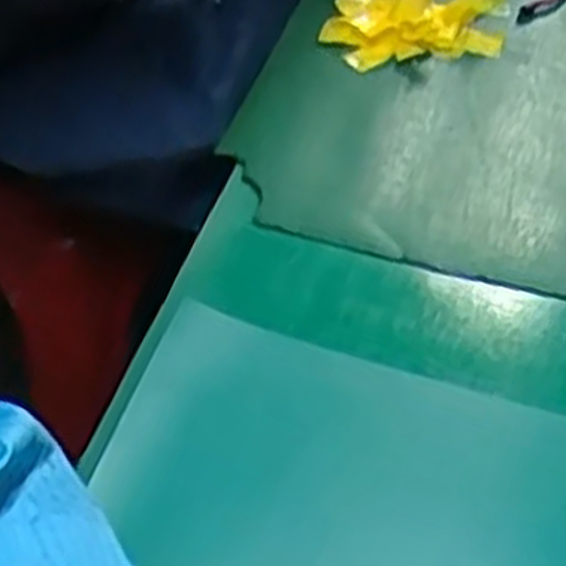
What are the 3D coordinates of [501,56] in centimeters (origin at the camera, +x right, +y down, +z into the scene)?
(11.8, -12.2, 59.8)

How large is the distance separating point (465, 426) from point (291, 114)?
197 mm

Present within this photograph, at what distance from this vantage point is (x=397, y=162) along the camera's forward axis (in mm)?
521

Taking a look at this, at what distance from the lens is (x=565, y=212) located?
507 millimetres

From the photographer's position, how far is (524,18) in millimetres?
622

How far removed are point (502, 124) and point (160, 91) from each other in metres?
0.279

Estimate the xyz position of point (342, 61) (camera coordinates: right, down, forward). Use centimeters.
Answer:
(3.1, -11.5, 57.9)

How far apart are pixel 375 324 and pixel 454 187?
0.095 m

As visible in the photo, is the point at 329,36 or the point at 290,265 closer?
the point at 290,265

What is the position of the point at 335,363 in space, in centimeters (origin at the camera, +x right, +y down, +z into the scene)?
(2.1, 3.3, 44.1)

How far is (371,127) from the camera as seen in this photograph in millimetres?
543

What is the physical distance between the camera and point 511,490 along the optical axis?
40.7cm

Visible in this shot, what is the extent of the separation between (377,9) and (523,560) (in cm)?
32.1

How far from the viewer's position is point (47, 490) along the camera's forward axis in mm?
360

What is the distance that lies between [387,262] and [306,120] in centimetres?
9.9

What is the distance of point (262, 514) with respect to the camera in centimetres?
41.3

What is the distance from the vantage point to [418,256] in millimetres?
492

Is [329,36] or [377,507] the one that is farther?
[329,36]

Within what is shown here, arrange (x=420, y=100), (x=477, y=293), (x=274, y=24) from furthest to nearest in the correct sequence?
1. (x=274, y=24)
2. (x=420, y=100)
3. (x=477, y=293)

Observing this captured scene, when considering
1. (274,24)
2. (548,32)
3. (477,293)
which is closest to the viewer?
(477,293)

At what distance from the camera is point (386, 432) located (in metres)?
0.426

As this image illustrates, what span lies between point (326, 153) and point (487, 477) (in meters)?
0.188

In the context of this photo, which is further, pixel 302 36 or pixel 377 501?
pixel 302 36
